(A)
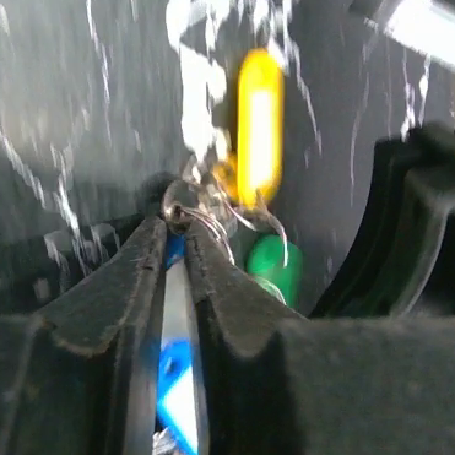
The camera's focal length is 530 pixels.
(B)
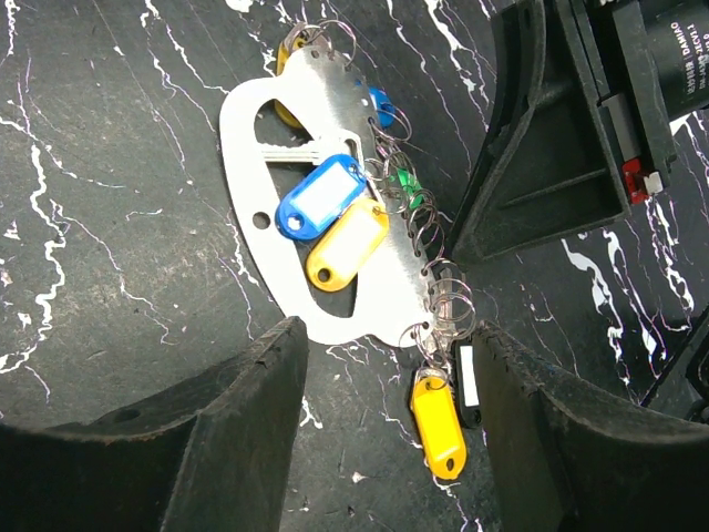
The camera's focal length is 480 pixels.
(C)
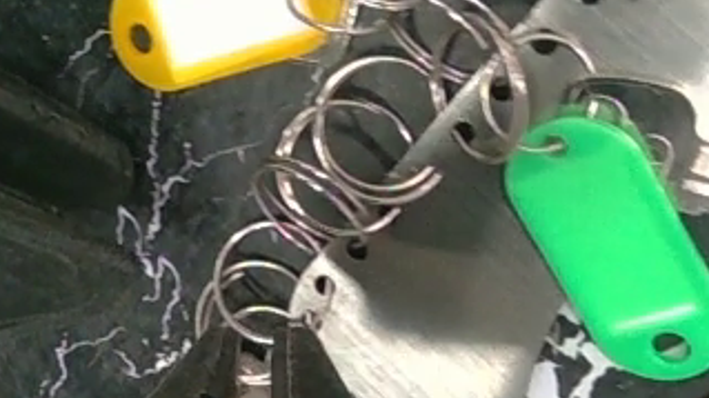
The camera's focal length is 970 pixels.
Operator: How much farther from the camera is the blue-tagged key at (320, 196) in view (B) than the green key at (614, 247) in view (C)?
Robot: 6.0 centimeters
